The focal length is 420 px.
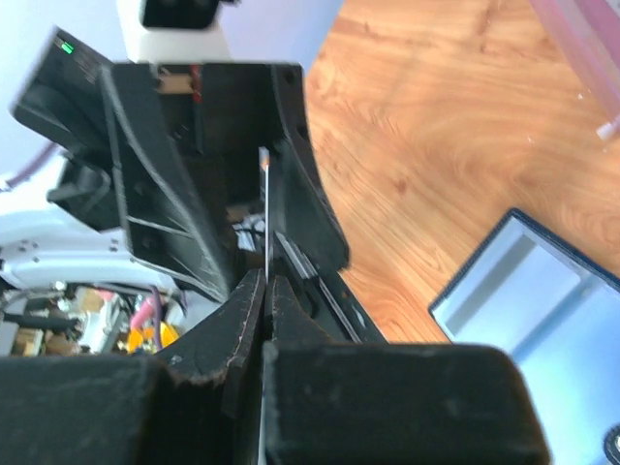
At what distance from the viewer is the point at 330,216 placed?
210 mm

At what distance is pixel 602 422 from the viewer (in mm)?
221

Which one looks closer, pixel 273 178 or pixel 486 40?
pixel 273 178

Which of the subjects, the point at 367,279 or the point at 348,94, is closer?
the point at 367,279

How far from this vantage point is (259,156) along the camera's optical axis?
0.250 m

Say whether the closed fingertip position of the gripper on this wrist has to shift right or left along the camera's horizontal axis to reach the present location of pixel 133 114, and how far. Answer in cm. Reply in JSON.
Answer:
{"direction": "left", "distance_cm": 6.5}

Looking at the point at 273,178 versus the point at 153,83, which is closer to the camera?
the point at 153,83

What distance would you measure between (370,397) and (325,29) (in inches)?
29.53

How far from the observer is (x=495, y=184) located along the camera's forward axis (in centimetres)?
32.9

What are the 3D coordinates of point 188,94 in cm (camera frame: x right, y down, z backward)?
(-6.4, -7.2, -21.3)

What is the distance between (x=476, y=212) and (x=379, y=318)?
128mm

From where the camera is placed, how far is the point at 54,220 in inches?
14.01

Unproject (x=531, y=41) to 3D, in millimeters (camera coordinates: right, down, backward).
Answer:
(176, -153, -340)

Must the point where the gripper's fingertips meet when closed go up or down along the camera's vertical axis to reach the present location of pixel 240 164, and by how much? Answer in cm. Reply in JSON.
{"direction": "up", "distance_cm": 5.7}

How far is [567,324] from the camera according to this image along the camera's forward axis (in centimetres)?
24.8

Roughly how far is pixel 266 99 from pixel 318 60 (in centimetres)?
46.9

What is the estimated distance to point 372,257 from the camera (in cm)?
42.1

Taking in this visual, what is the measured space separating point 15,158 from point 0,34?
0.598 ft

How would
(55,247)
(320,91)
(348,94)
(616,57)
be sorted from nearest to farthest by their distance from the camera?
(616,57) < (55,247) < (348,94) < (320,91)

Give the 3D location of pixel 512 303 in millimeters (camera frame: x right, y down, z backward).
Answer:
(131, 46, -278)

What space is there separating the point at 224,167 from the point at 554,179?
0.730ft

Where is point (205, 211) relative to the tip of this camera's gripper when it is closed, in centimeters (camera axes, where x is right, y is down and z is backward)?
(-3.1, -2.6, -3.3)

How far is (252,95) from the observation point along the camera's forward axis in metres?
0.234

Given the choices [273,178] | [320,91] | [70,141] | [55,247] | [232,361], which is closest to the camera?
[232,361]

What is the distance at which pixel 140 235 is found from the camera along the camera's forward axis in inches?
8.20

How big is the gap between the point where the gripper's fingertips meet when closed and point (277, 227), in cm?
10.7

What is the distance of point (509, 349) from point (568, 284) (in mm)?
54
